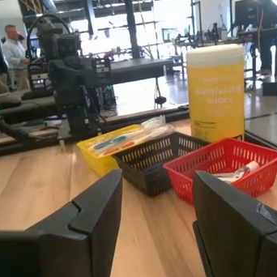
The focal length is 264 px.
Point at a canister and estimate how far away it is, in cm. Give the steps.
Pixel: (215, 88)
Edges: (188, 93), (244, 93)
Span in pixels = 244 - 188 = 56 px
Physical span: about 10.3 cm
Distance from the camera = focal length * physical span / span in pixels = 264 * 10.3 / 56 = 48.6 cm
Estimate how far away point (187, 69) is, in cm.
51.1
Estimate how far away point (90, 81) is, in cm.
57.7
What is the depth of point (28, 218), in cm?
41.9
